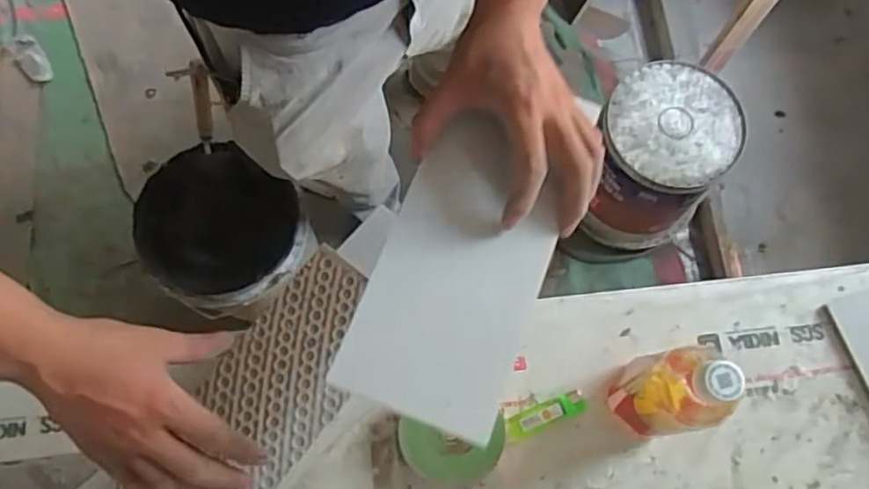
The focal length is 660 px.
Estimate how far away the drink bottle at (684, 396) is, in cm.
55.6
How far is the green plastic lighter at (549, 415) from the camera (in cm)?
63.6
